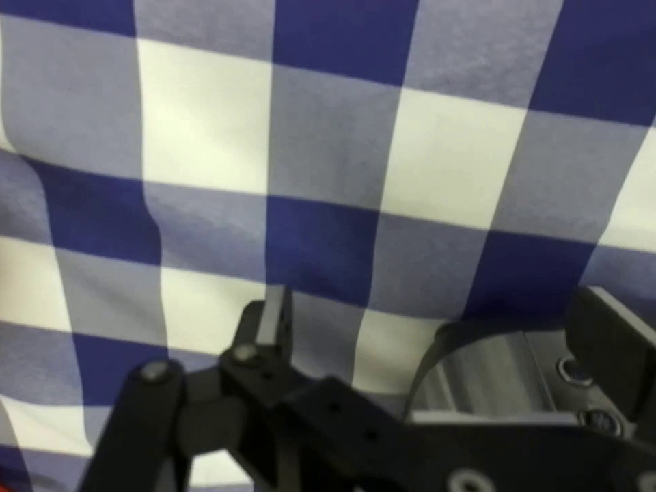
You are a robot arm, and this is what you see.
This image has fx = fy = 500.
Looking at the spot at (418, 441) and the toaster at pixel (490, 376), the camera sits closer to the spot at (418, 441).
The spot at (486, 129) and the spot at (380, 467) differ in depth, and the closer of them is the spot at (380, 467).
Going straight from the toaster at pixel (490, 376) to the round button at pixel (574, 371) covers 0.026 m.
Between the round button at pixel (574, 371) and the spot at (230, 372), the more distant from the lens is the round button at pixel (574, 371).
